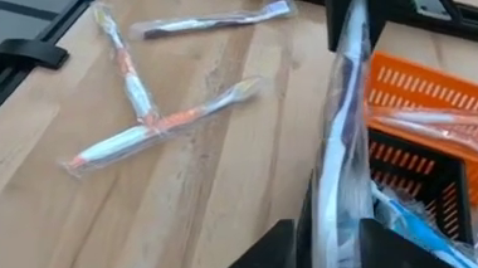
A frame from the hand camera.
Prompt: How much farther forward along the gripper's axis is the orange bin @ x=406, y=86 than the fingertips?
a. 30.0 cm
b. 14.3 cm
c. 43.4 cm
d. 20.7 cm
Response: a. 30.0 cm

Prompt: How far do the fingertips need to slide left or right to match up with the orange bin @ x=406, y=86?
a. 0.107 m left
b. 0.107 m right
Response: b. 0.107 m right

